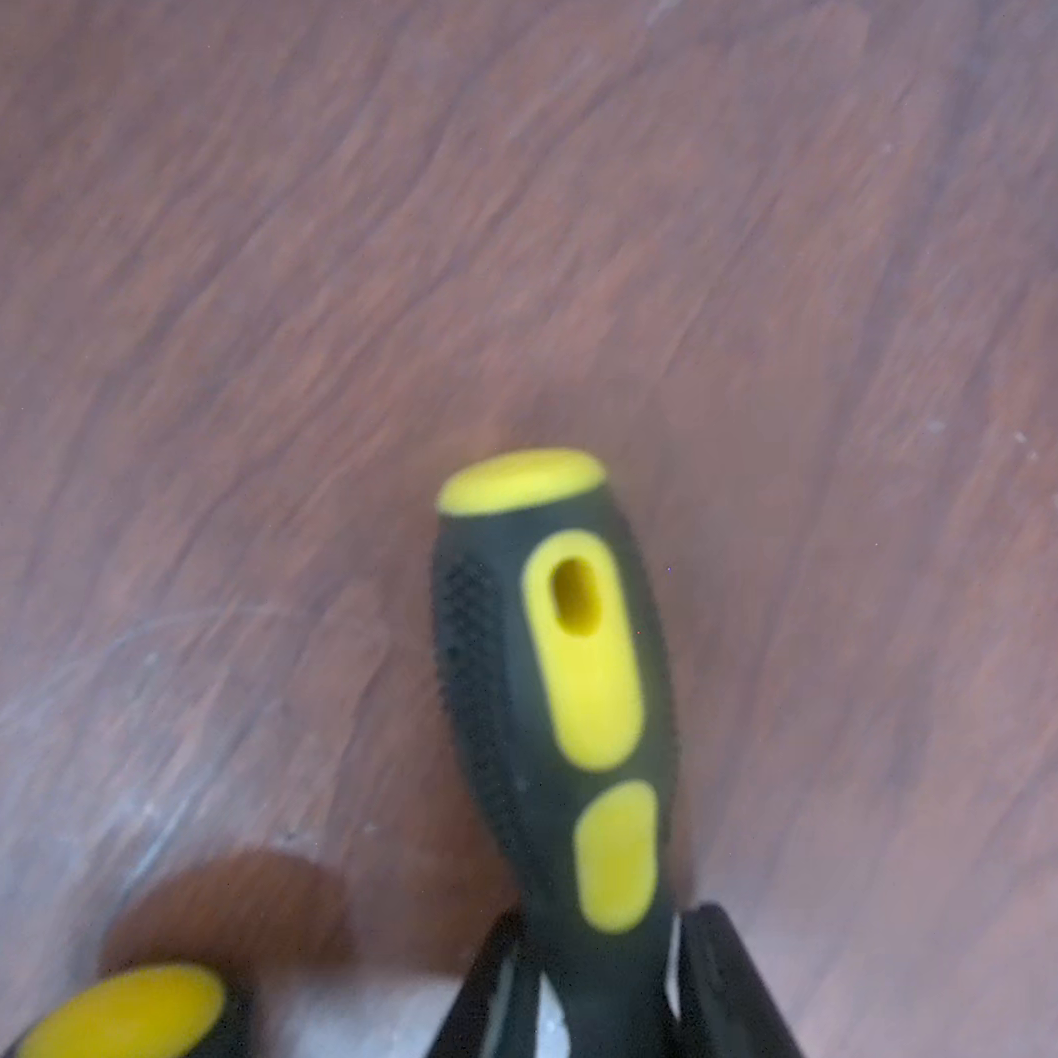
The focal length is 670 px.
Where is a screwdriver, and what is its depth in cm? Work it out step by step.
Position in the image: (552, 661)
Endpoints: (481, 812), (675, 770)
Apparent span = sqrt((675 - 481)^2 + (812 - 770)^2) = 198 px
Actual span: about 2.2 cm
Distance from the camera = focal length * actual span / apparent span = 670 * 2.2 / 198 = 7.4 cm
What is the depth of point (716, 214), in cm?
8.9
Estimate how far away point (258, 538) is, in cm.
8.3
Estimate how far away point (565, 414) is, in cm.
8.8
